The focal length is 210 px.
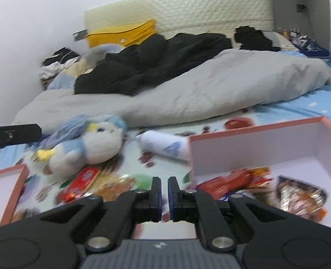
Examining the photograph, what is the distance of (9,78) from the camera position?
126.9cm

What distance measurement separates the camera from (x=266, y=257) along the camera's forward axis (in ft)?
0.15

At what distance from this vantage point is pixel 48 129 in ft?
2.33

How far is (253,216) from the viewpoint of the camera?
7.0cm

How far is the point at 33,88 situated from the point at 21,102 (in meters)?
0.21

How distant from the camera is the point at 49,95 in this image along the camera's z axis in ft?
3.42

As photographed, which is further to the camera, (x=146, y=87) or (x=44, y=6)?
(x=44, y=6)

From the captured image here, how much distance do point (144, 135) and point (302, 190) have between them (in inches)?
16.55

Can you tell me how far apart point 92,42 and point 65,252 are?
6.551ft

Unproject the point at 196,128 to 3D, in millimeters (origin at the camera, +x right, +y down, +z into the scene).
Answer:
(96, -19, 644)

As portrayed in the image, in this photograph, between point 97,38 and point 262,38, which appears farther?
point 97,38

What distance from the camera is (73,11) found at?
172.3 centimetres

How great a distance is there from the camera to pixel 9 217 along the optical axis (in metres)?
0.42

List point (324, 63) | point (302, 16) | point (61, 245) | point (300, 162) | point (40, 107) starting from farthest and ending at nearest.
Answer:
point (302, 16)
point (40, 107)
point (324, 63)
point (300, 162)
point (61, 245)

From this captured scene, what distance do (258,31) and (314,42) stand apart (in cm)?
83.0

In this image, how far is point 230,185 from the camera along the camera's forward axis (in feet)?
1.26

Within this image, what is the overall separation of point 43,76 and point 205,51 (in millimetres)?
1552

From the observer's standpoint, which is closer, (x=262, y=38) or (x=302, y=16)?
(x=262, y=38)

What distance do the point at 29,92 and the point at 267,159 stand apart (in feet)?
6.03

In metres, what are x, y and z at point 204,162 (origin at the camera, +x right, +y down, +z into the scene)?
(0.087, 0.062, 0.459)

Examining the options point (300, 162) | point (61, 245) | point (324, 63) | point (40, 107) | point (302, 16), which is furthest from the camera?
point (302, 16)

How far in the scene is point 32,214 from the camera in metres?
0.44

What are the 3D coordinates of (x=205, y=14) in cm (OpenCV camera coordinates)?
(36.8, -108.0, 165.5)
